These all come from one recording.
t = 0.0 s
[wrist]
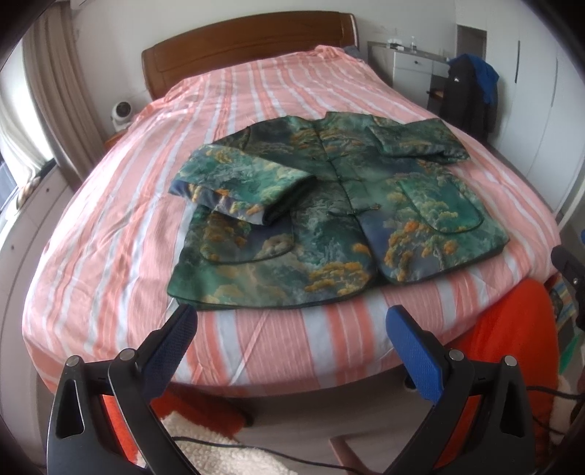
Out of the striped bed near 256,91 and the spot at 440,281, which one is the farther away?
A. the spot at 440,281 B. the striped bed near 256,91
B.

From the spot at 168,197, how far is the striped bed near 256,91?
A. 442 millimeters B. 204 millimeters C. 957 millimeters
C.

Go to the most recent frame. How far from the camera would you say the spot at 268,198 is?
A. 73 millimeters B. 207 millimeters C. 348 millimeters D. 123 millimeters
C.

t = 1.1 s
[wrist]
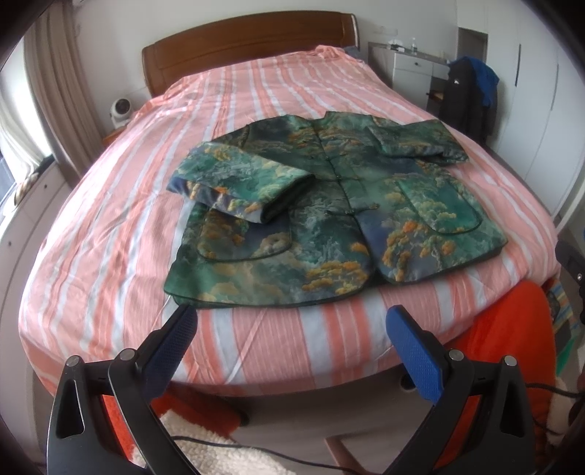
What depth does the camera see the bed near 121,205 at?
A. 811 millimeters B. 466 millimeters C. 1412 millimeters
B.

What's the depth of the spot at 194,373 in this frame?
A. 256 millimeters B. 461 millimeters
A.

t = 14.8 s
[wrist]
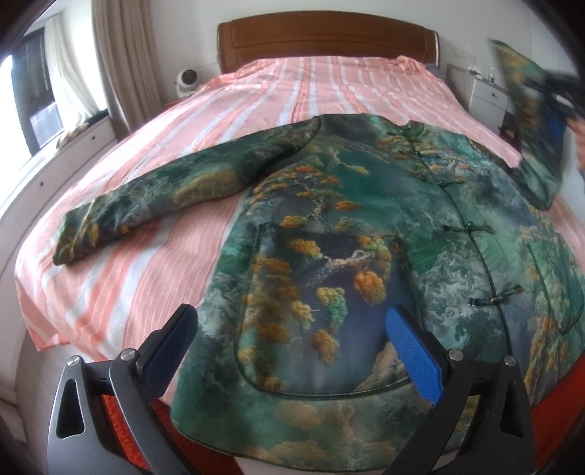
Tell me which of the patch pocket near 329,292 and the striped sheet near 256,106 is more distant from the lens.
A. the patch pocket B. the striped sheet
B.

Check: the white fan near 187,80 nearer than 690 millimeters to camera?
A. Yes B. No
B.

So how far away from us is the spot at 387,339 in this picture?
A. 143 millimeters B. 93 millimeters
A.

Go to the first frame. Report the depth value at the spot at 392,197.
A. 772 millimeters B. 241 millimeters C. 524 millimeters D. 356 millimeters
D.

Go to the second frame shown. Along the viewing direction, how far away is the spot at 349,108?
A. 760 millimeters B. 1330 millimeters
A.

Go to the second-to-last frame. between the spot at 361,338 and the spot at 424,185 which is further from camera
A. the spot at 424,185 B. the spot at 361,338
A.

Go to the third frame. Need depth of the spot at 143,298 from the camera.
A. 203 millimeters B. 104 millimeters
A.

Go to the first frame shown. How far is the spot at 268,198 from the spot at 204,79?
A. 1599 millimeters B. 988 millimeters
A.

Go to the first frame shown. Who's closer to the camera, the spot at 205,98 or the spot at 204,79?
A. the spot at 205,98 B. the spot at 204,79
A.

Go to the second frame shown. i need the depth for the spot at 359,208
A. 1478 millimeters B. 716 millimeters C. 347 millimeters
C.

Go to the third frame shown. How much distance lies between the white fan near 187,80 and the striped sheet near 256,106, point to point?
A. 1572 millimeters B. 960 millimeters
A.

